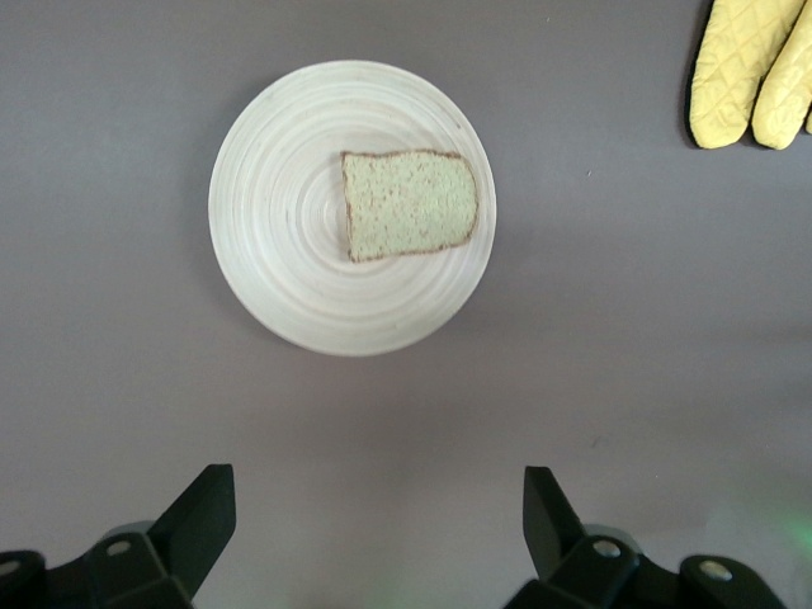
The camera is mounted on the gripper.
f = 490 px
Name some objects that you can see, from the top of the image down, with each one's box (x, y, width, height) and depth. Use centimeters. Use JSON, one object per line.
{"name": "yellow quilted oven mitt", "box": [689, 0, 115, 148], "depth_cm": 60.0}
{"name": "round white plate", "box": [209, 61, 287, 294], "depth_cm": 51.7}
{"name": "bread slice", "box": [341, 150, 137, 113], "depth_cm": 52.8}

